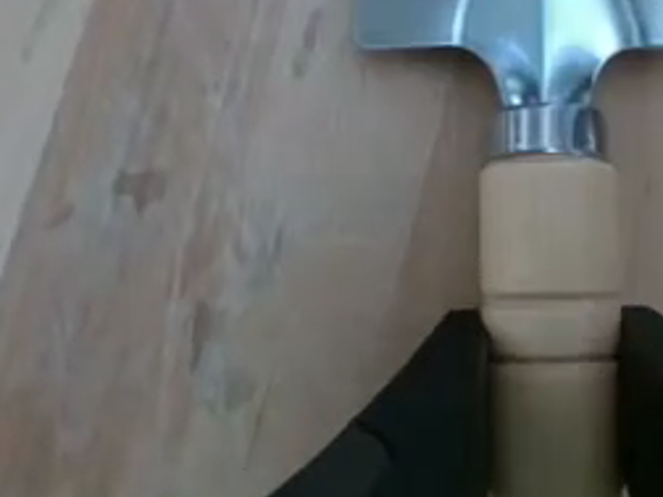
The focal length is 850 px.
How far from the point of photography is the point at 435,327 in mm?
99

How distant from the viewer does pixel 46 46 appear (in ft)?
0.327

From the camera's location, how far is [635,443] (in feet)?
0.281

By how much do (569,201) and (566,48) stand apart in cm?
1.8

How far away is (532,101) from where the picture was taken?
95 mm

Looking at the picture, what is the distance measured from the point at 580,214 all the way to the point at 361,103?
1.12 inches

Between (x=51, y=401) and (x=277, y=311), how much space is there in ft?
0.087

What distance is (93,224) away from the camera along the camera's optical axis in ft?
0.328

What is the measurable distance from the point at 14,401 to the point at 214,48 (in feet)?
0.147

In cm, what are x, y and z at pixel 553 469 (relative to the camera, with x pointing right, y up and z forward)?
(2.5, -2.5, 9.4)

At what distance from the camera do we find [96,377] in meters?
0.101

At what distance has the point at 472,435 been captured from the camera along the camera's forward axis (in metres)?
0.073

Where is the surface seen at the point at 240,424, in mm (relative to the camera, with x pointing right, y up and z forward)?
(-10, -20, 100)

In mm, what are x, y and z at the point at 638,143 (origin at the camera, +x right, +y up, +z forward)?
(37, 13, 100)

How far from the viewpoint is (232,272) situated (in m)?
0.100

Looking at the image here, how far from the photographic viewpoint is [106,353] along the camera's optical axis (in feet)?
0.330

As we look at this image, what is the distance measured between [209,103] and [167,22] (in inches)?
0.41
